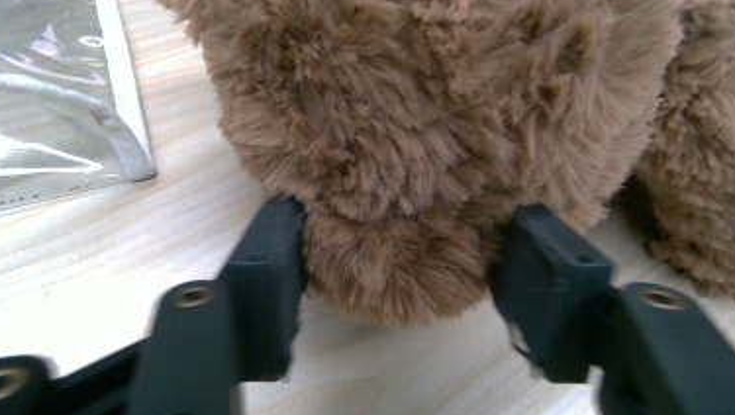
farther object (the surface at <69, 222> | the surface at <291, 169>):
the surface at <69, 222>
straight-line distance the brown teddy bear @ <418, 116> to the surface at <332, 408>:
9.5 centimeters
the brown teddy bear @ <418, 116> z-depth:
8.4 centimeters
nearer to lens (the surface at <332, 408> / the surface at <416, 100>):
the surface at <416, 100>
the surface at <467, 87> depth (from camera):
8.1 centimeters
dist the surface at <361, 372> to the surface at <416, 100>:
9.4 centimeters
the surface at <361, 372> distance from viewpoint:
13.8 centimeters
